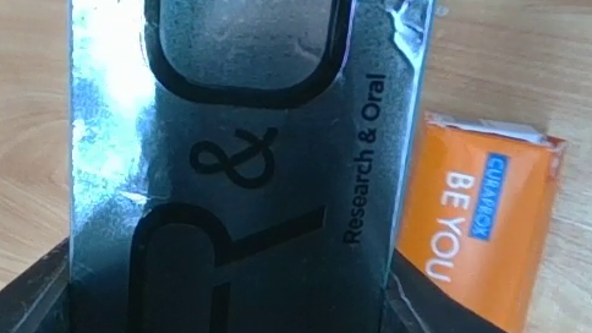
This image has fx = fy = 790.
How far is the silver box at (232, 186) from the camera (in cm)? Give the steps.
True size ≈ 4.3 cm
Edge pixels: (72, 173), (399, 200)
Size in the image = √((399 - 72)² + (200 - 173)²) = 328 px
Distance = focal length · true size / size in the image = 790 · 4.3 / 328 = 10.4 cm
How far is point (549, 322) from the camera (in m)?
0.235
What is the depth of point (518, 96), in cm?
23.0
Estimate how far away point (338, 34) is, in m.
0.096
